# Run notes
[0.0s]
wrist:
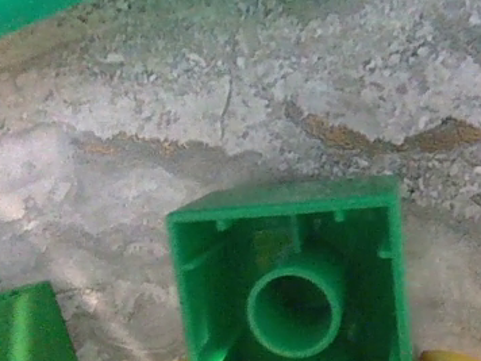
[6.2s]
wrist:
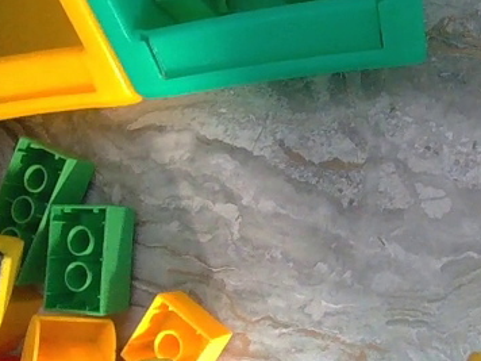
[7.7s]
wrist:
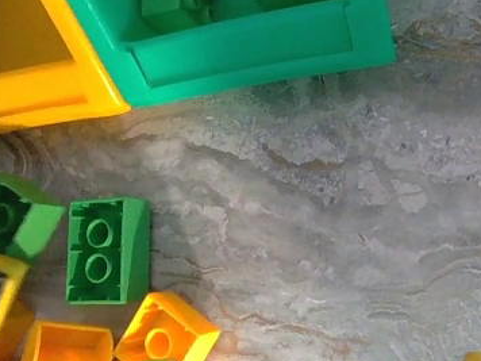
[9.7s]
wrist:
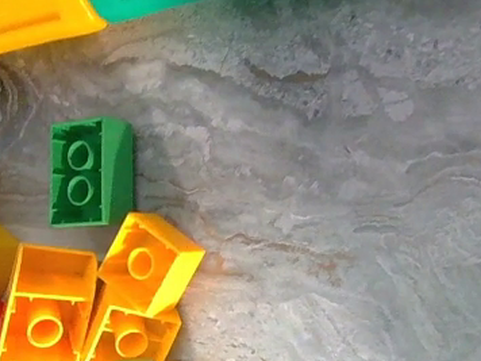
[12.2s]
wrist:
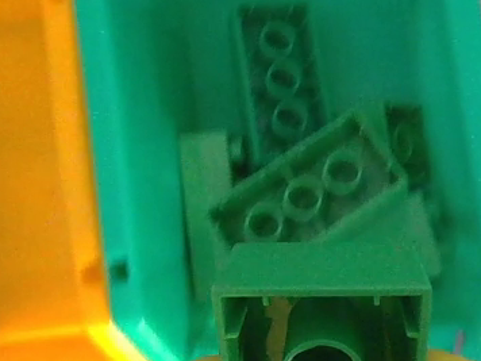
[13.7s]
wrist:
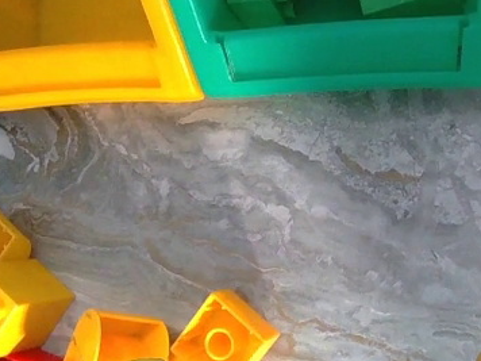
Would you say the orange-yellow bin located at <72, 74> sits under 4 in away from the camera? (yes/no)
no
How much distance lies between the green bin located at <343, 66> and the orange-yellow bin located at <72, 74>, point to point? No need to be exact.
Looks like 5 in.
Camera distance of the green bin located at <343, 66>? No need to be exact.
Estimated at 8 in.
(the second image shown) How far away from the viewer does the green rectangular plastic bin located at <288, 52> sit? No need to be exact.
Estimated at 8 in.
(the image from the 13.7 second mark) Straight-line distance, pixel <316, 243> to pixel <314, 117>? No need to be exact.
Close to 2 in.
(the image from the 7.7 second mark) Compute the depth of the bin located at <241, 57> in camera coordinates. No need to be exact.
9 in, roughly.
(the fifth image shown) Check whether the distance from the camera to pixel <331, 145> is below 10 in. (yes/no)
yes
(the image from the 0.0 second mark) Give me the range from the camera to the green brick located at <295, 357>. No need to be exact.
3 in from the camera.
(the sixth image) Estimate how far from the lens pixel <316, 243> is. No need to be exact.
I'd estimate 9 in.
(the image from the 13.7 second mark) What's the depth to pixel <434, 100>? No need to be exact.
9 in, roughly.
